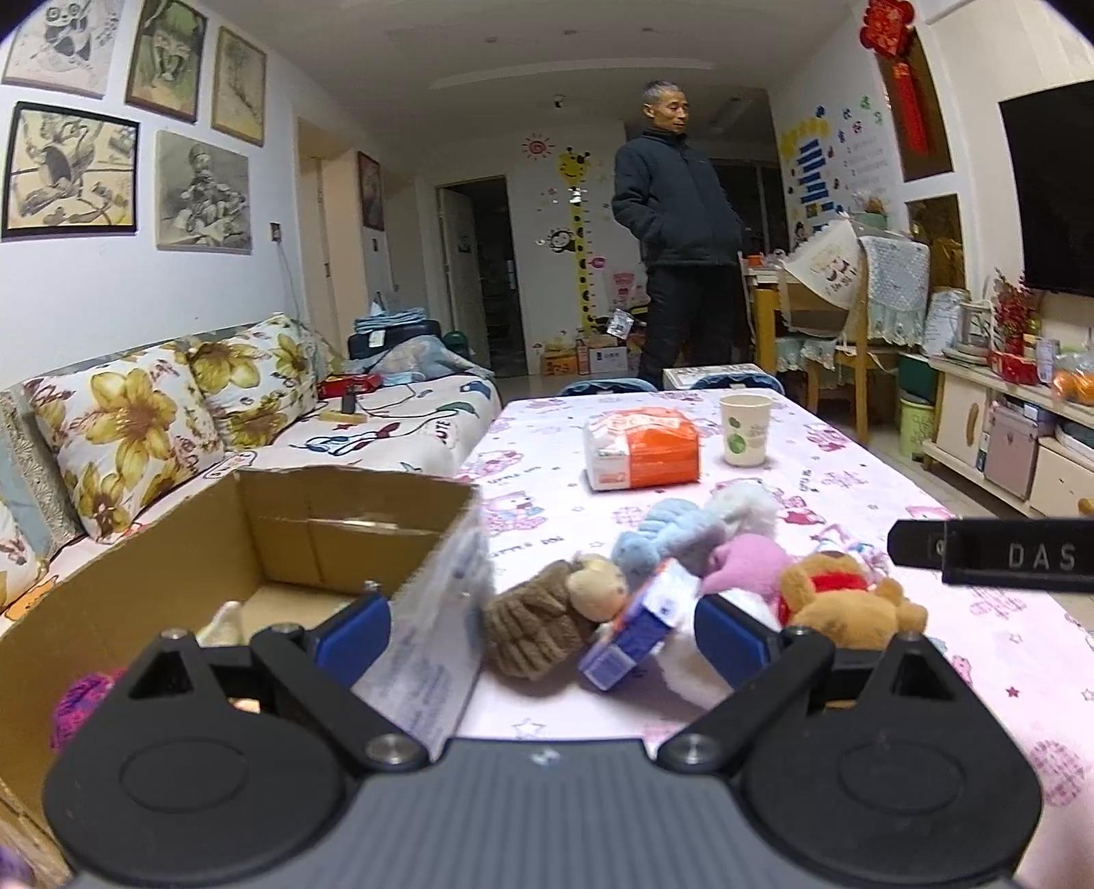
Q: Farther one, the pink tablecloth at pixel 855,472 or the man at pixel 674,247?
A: The man
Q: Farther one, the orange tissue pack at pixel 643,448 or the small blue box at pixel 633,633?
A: The orange tissue pack
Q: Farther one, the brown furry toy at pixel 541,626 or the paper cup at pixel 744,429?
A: The paper cup
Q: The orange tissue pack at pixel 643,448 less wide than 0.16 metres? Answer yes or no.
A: Yes
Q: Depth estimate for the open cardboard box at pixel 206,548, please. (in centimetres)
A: 29.2 centimetres
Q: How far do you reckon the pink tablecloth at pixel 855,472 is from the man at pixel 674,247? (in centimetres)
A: 138.4 centimetres
